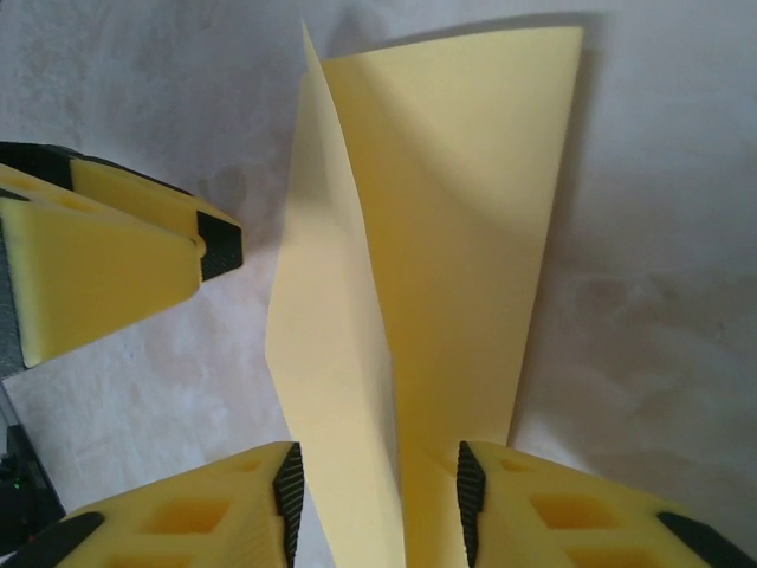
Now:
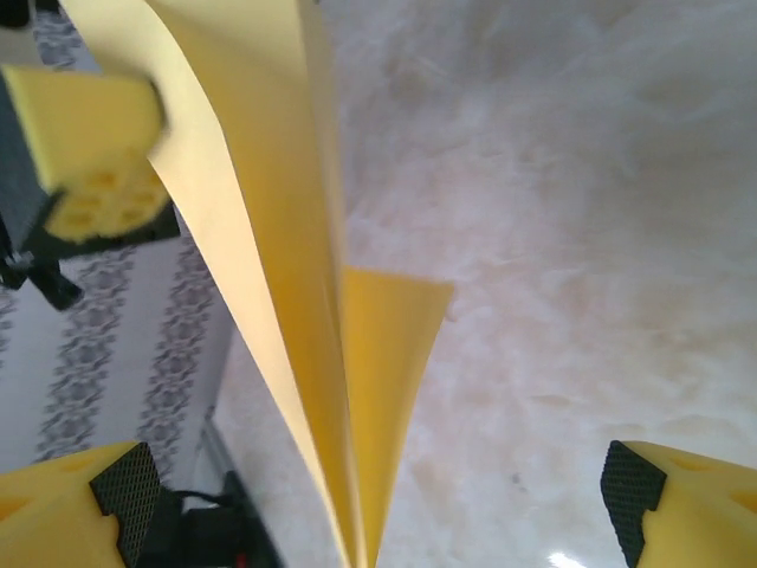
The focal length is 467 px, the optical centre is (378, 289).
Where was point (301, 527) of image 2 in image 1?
hidden
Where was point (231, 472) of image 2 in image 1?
[16, 427]
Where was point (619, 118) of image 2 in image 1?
out of view
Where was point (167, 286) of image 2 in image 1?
out of view
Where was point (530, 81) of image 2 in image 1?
out of view
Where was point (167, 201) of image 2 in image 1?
out of view
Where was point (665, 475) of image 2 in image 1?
on the gripper
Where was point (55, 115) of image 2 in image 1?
out of view
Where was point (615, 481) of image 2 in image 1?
on the gripper
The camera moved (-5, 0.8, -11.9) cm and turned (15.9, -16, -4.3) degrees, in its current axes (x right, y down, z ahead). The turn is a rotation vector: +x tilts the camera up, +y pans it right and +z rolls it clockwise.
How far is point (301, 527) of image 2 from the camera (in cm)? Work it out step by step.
Match in image 1: hidden, so can't triangulate
Estimated depth ≈ 43.0 cm
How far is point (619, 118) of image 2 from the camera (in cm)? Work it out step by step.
Match in image 1: out of view, so can't triangulate
Estimated depth ≈ 23.2 cm
